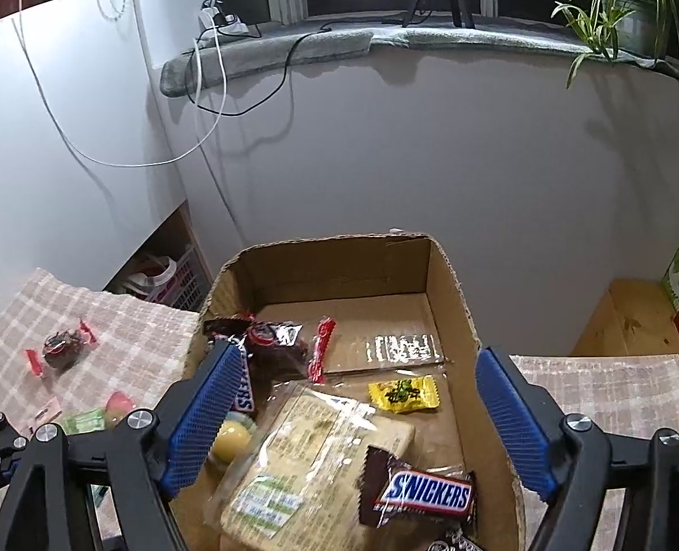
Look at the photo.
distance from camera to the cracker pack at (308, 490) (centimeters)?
The cracker pack at (308, 490) sits about 15.9 cm away.
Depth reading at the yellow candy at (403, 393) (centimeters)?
22.5 cm or so.
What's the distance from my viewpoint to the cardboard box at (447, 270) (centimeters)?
Approximately 23.6 cm.
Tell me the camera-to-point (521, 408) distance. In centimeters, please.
Estimated at 7.8 cm.
